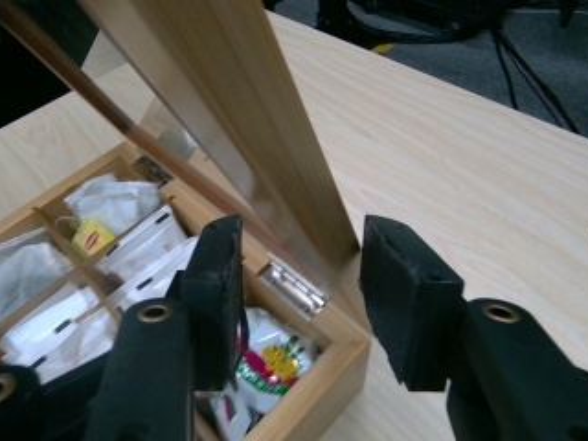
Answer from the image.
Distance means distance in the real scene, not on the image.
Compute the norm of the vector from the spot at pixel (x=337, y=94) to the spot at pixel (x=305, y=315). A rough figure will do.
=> 30 centimeters
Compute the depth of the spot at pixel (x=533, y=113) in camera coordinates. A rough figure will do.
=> 130 centimeters
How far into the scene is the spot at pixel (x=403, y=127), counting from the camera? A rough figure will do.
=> 38 centimeters
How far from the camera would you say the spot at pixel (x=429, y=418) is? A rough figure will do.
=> 23 centimeters
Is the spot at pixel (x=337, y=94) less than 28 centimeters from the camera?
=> no
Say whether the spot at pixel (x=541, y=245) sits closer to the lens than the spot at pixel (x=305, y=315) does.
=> no
